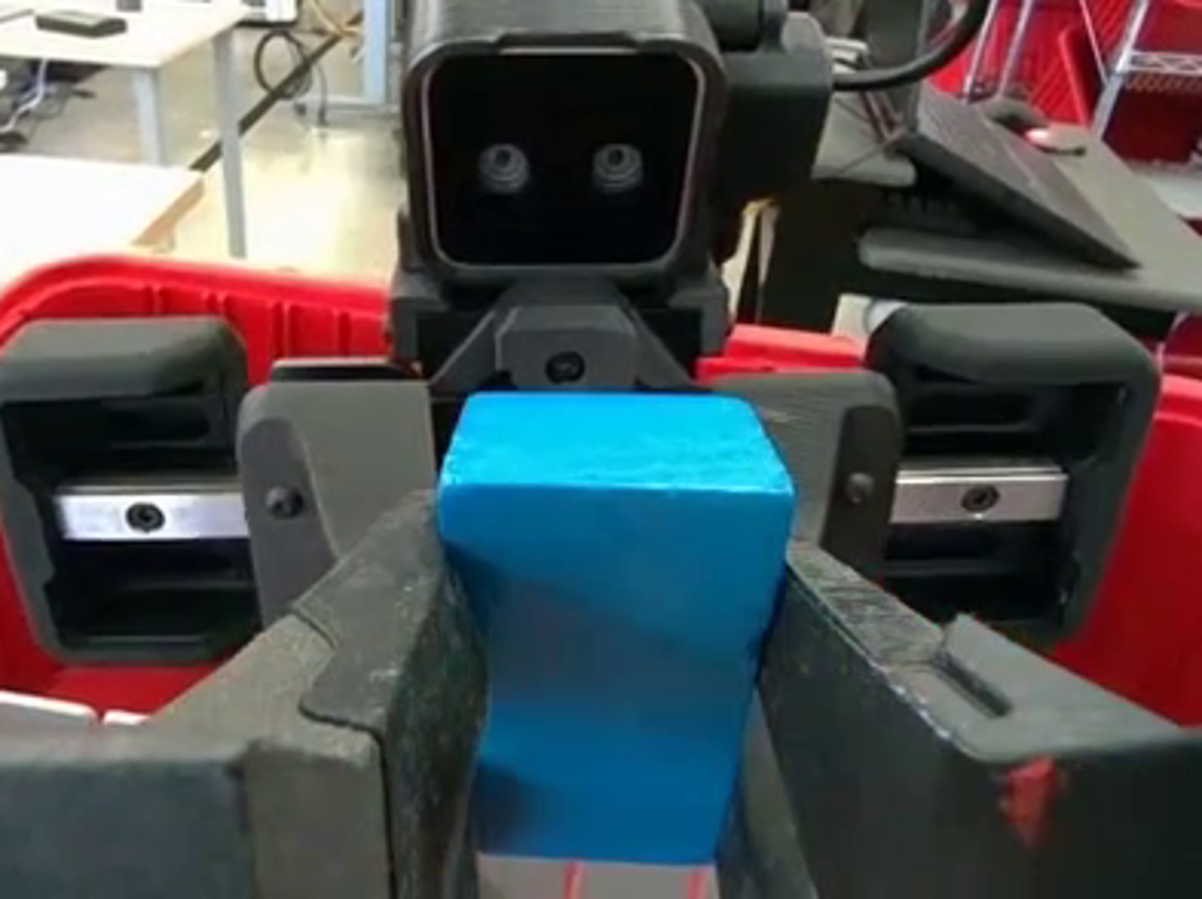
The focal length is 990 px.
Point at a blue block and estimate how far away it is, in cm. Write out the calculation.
Position in the image: (610, 490)
Opposite edges: (481, 629), (763, 629)
Size in pixels = 763 − 481 = 282 px
Actual size ≈ 2.7 cm
Depth = focal length × actual size / size in pixels = 990 × 2.7 / 282 = 9.5 cm
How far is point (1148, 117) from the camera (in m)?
1.897
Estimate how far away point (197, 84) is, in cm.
380.1
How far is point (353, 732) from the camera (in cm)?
6.1
